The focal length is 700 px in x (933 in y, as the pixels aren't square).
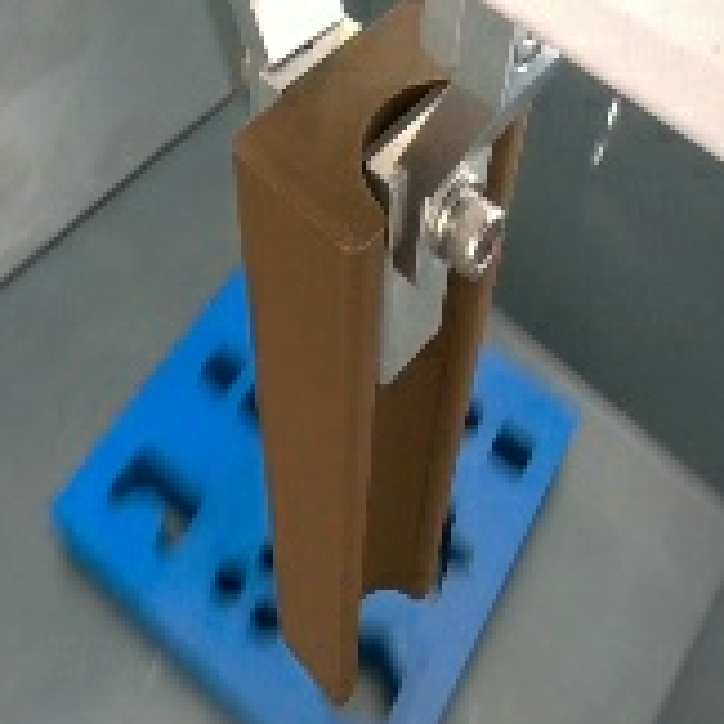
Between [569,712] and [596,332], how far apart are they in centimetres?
19.6

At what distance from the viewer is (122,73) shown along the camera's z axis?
579 mm

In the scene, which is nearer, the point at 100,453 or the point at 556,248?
the point at 100,453

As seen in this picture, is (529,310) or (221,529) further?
(529,310)

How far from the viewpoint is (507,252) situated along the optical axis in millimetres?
518

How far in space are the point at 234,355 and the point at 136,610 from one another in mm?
136

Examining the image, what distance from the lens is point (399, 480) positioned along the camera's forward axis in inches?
8.22

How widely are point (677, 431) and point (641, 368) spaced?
39 millimetres

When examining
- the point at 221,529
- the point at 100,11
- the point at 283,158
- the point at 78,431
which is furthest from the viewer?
the point at 100,11

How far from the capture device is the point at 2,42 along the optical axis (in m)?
0.525

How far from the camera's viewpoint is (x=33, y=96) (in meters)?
0.536

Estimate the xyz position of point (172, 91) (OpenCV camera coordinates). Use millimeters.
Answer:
(-164, -174, 604)

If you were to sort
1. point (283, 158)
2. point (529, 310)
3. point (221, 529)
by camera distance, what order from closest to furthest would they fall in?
1. point (283, 158)
2. point (221, 529)
3. point (529, 310)

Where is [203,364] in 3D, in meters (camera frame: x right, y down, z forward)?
(-0.101, 0.001, 0.439)

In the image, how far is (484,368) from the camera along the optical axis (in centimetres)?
44.9

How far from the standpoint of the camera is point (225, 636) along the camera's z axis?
0.356 meters

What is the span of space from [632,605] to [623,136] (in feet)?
0.712

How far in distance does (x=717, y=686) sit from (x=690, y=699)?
0.015 meters

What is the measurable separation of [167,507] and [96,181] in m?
0.243

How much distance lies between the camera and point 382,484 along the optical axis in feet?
0.679

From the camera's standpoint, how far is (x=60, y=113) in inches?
21.56

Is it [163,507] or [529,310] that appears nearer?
[163,507]

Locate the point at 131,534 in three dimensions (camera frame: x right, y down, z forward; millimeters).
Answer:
(-129, 72, 380)
